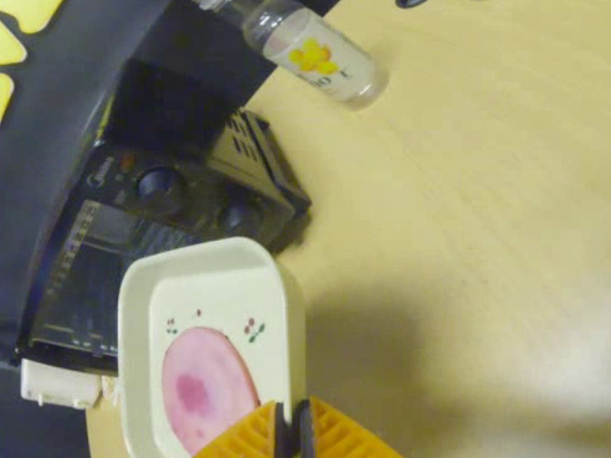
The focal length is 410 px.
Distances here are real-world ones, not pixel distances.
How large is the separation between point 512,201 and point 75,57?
0.65m

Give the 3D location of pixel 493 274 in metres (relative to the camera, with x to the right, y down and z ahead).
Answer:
(0.108, 0.028, 0.211)

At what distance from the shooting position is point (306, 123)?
42.0 centimetres

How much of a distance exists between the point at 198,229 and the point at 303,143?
16.2 centimetres

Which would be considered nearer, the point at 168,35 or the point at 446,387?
the point at 446,387

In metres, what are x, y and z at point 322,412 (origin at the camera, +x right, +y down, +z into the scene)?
(0.006, 0.071, 0.124)

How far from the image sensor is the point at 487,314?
0.669 feet

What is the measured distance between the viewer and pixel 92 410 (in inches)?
26.46

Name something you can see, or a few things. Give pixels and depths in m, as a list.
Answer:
- food dish (212, 358): 0.173 m

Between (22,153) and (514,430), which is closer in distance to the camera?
(514,430)

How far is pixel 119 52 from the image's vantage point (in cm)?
53.5

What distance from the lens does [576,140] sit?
19.3 centimetres

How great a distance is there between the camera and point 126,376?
19.7 centimetres

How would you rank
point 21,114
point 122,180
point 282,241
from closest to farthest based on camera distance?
point 122,180
point 282,241
point 21,114

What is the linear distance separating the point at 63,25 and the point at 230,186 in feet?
1.62

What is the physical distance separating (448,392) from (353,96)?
11.13 inches

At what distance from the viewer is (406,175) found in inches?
11.36

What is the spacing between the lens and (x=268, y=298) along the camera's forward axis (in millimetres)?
164
